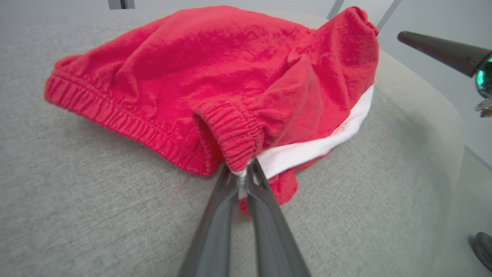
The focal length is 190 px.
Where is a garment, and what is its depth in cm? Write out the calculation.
Position in the image: (224, 84)
Edges: (51, 103), (369, 106)
Apparent size = sqrt((369 - 51)**2 + (106 - 103)**2) = 318 px
Physical size ~ 27.4 cm
Depth = focal length * physical size / apparent size = 190 * 27.4 / 318 = 16.4 cm
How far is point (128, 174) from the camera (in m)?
0.113
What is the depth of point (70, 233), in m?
0.088
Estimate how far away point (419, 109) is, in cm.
32.0
